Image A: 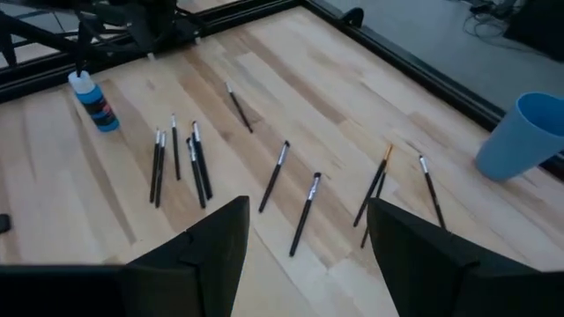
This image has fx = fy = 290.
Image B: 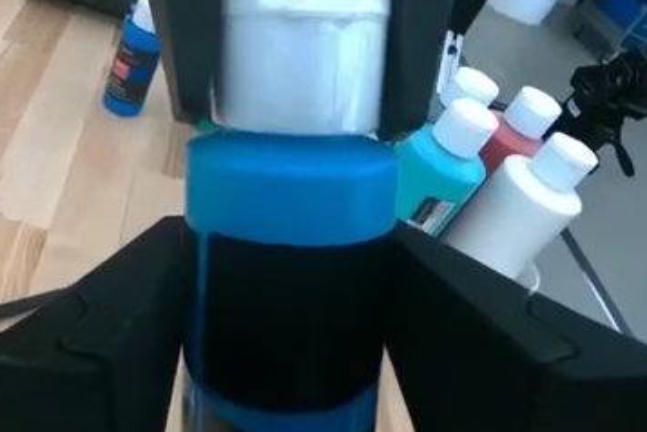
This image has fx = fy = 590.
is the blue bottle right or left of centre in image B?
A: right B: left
A
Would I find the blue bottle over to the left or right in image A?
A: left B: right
A
